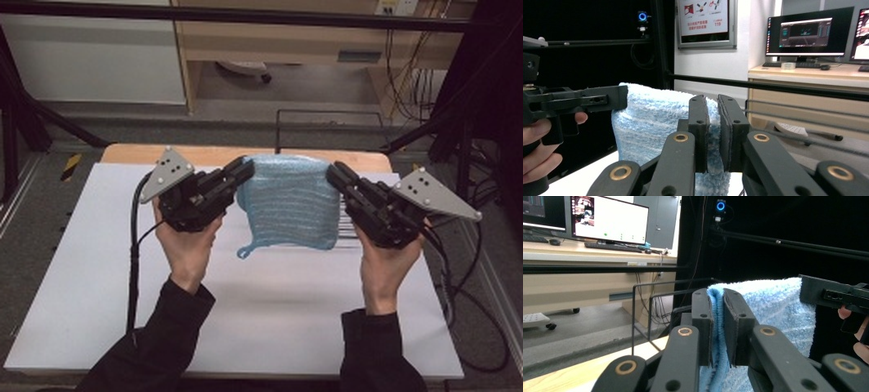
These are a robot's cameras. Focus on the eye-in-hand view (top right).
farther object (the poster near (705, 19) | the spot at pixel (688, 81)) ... the spot at pixel (688, 81)
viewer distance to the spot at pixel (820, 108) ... 4.1 ft
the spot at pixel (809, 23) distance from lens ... 4.8 ft
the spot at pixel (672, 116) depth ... 0.5 ft
